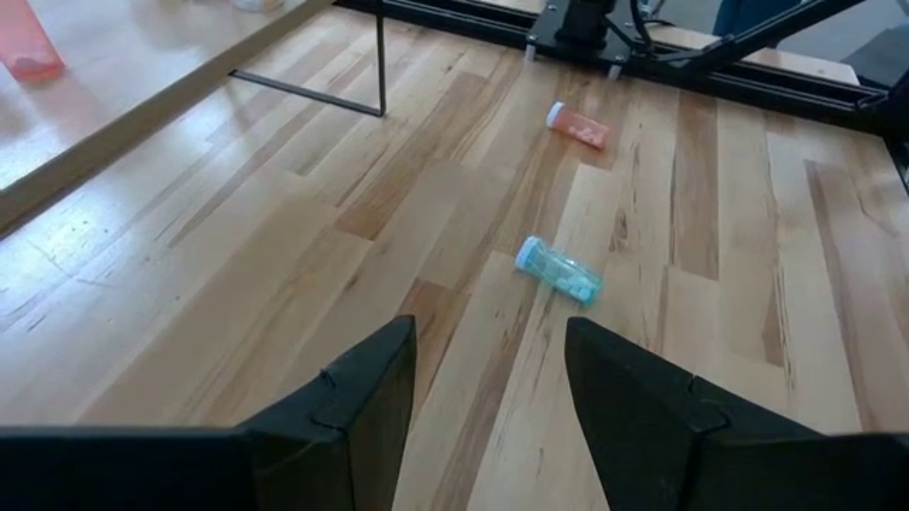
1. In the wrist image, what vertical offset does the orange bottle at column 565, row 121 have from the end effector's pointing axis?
1.1 in up
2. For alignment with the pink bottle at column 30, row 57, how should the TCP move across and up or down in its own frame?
8.5 in left and 2.8 in up
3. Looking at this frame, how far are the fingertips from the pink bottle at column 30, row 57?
10.6 in
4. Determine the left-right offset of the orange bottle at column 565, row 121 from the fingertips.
3.9 in right
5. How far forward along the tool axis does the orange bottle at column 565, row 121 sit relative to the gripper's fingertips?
15.5 in
